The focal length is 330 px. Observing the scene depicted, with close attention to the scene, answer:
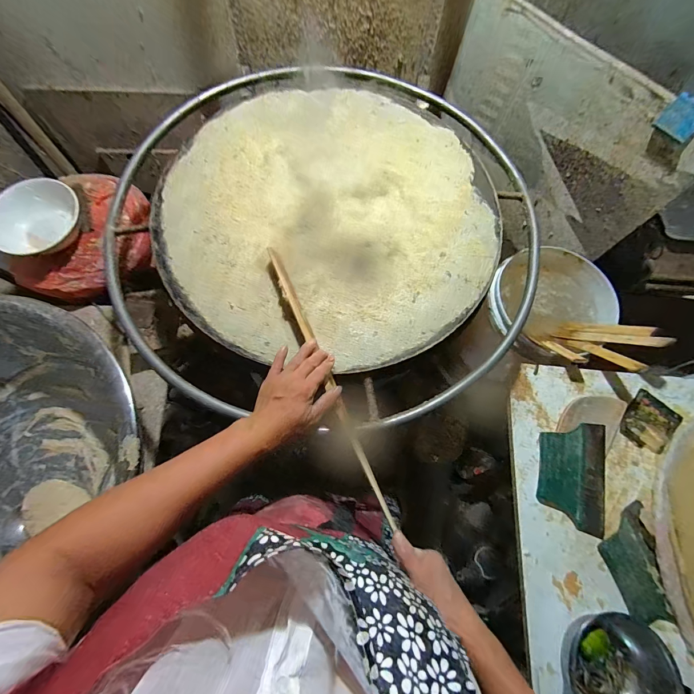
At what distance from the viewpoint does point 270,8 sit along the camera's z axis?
0.754 metres

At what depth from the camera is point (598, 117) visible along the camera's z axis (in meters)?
0.698

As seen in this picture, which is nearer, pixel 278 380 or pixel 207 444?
pixel 207 444

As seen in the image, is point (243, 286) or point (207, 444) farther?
point (243, 286)

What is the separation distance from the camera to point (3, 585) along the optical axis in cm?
22.7

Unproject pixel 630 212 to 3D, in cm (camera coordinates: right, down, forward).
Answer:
(64.9, -30.8, 75.4)

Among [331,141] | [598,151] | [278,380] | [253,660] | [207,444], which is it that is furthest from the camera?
[598,151]

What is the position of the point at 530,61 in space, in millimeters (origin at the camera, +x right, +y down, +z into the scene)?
(408, -633, 731)

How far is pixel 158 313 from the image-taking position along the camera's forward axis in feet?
2.389

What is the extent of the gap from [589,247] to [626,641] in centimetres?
83.3

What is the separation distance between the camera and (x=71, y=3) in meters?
0.813

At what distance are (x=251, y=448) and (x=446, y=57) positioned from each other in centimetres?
104.7

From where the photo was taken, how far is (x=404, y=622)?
8.38 inches

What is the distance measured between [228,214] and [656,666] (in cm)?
102.2

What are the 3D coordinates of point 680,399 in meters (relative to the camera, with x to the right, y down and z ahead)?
(0.714, 0.112, 0.704)

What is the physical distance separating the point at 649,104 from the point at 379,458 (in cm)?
104.7

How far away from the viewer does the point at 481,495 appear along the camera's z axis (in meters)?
1.219

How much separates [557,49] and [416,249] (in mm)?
550

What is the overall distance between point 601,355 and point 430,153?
0.555 meters

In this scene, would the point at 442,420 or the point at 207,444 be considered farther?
the point at 442,420

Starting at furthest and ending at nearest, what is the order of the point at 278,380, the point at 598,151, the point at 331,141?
1. the point at 598,151
2. the point at 331,141
3. the point at 278,380

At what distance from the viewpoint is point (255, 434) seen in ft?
1.297

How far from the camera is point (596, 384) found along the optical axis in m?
0.704
